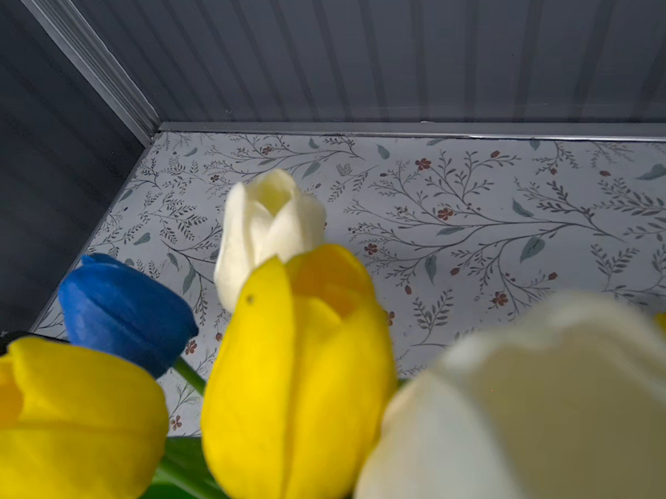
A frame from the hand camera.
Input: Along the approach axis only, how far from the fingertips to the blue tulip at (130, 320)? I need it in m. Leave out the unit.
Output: 0.030
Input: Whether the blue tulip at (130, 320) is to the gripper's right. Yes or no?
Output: no
